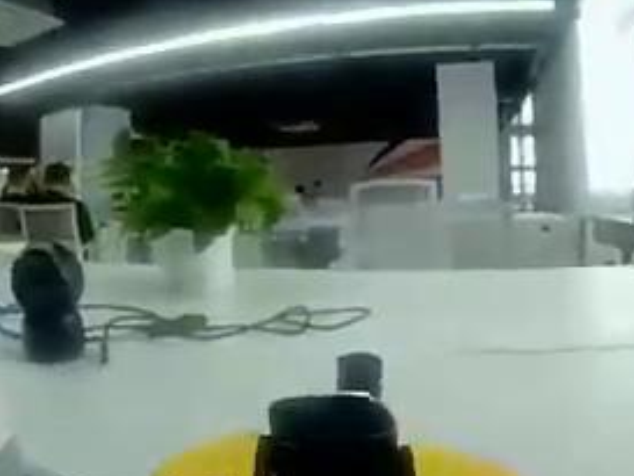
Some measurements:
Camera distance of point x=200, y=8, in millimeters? 3632
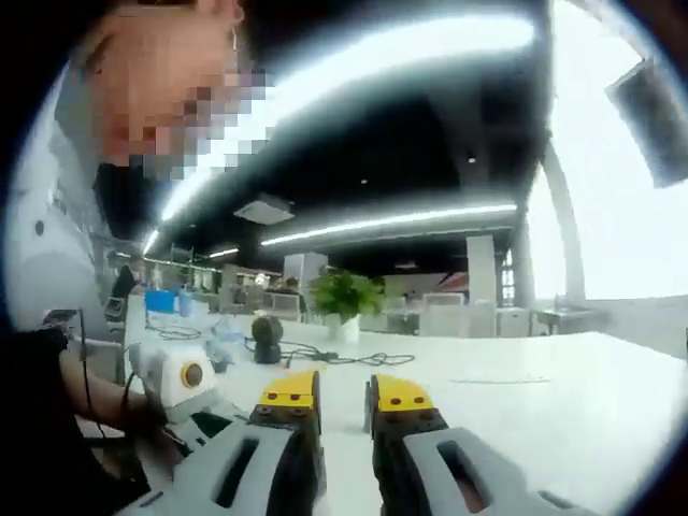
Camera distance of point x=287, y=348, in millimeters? 771
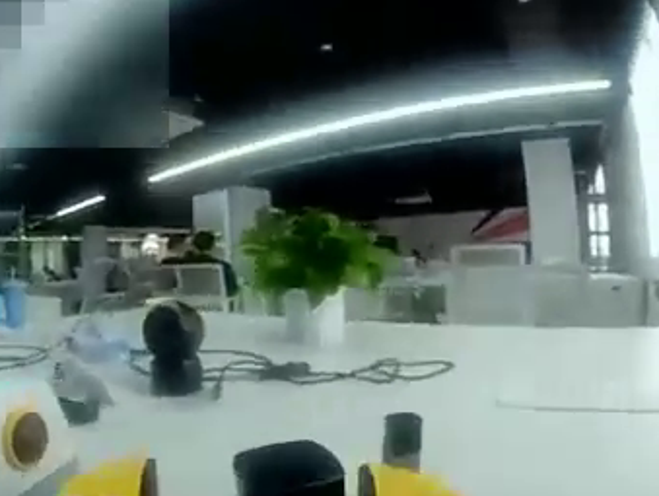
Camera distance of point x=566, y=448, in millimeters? 327
